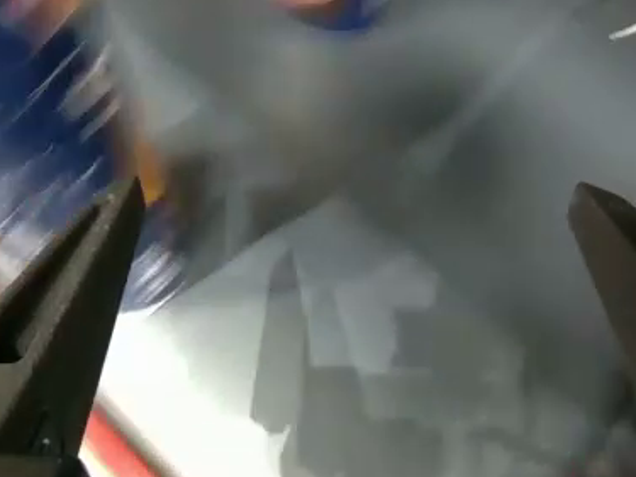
- In terms of distance to the camera, which is greater: point (426, 309) or point (177, 97)?
= point (177, 97)
- Okay, point (448, 167) versus point (95, 460): which one's closer to the camera?
= point (95, 460)
- Compute the depth of point (406, 117) in camera coordinates. (in millimetres)
= 268
- How far is point (451, 65) from me, looking through this camera in millimetres?
= 278
- How far apart, point to point, are point (426, 309) and point (406, 117) in millimetres?
= 95
- Less than 500 millimeters between the lens and point (592, 355)?
= yep
